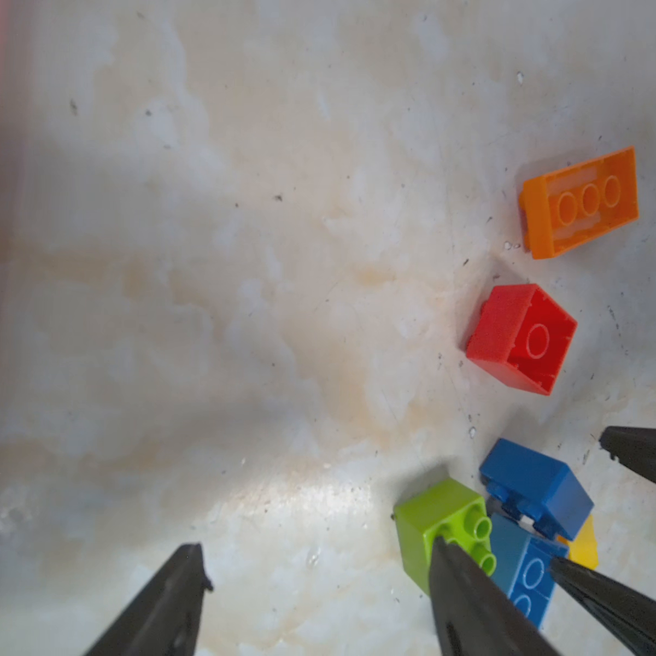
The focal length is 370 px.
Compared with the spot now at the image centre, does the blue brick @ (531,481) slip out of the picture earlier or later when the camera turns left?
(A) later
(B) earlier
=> (B)
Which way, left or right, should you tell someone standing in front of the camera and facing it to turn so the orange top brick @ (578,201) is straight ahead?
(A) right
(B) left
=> (B)
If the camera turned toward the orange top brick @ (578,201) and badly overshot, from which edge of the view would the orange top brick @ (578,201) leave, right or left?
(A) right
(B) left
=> (B)
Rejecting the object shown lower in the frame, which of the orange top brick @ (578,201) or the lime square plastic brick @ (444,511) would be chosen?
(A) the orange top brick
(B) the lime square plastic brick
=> (A)
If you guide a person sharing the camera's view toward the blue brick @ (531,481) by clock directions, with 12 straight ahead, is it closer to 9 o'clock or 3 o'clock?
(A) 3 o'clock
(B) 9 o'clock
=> (A)
